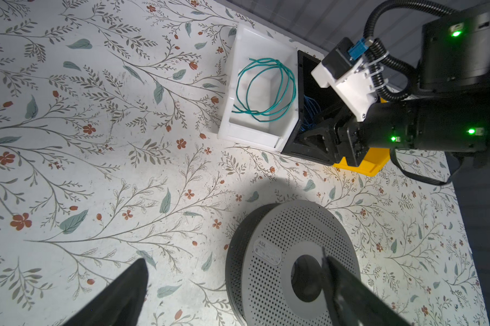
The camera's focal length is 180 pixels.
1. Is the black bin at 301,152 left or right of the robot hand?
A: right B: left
A
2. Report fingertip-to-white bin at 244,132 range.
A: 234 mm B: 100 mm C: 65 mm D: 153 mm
A
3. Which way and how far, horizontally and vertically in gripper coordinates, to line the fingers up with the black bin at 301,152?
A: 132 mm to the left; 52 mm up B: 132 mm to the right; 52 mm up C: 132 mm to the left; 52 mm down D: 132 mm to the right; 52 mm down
D
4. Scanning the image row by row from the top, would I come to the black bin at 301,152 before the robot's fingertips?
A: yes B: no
A
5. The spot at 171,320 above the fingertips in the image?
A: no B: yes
A
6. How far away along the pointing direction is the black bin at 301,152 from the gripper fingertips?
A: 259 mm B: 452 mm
A
